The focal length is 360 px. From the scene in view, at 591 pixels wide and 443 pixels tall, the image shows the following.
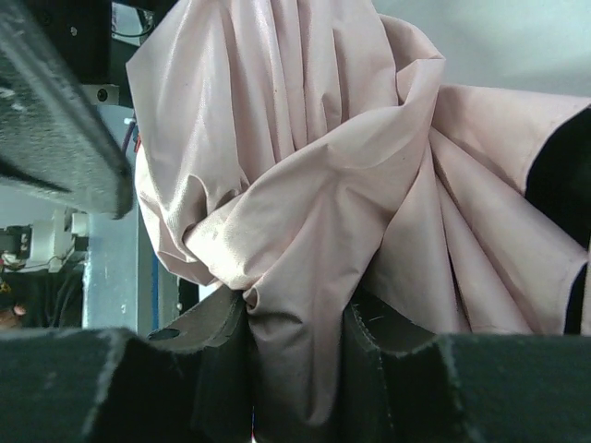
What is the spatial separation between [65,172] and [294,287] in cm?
7.3

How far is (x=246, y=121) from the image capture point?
0.115m

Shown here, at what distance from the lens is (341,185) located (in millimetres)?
109

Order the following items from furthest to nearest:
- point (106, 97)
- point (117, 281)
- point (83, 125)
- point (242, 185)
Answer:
point (117, 281), point (106, 97), point (242, 185), point (83, 125)

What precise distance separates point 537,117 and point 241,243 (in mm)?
93

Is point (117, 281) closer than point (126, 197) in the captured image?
No

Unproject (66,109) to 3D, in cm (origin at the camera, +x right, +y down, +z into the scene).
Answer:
(-6.1, -3.0, 9.4)

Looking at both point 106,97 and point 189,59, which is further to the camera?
point 106,97

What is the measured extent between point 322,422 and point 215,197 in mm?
74

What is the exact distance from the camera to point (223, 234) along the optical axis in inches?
4.26

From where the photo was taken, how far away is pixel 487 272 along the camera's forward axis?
0.114m

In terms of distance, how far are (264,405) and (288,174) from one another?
6.8 cm

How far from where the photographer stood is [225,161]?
0.111 metres

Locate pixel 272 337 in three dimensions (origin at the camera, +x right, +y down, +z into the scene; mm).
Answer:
(-7, 33, 103)

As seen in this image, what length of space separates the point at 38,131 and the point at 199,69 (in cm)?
4.8

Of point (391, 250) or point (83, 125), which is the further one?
point (391, 250)

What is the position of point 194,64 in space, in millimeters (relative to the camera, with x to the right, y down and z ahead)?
(-31, -48, 107)

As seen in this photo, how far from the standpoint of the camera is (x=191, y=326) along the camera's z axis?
0.287 feet

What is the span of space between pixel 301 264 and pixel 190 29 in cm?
7.7

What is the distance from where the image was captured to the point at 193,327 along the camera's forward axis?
3.40 inches

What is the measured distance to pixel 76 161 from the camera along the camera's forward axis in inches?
3.88

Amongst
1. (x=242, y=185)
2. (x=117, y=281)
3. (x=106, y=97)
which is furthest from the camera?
(x=117, y=281)

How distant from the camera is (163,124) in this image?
0.113 meters
